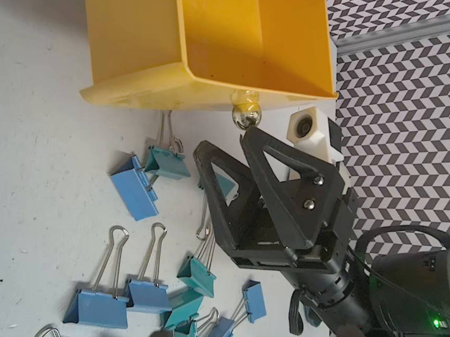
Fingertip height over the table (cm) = 23
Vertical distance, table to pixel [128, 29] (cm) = 14
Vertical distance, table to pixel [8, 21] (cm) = 0
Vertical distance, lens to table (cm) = 28
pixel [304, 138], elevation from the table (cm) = 16
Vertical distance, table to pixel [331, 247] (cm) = 20
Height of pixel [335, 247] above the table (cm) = 20
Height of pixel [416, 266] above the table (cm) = 24
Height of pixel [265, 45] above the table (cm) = 11
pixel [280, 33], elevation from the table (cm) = 13
